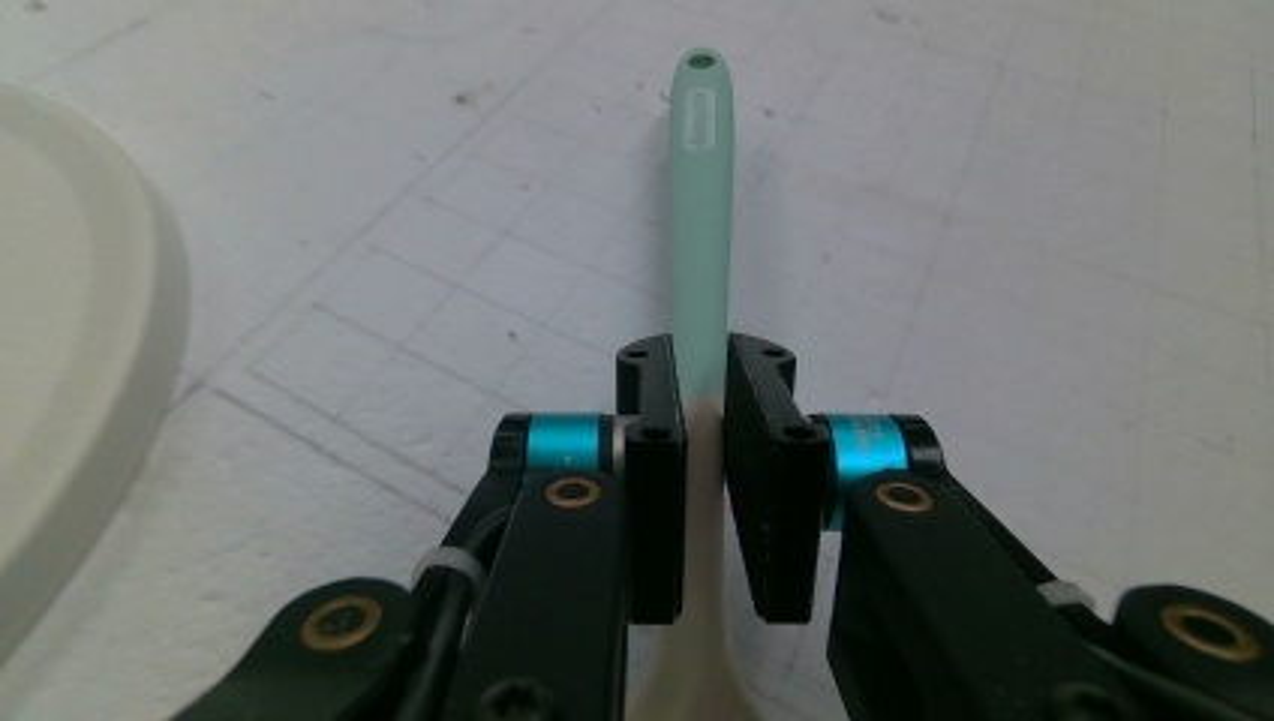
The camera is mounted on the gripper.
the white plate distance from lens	13 cm
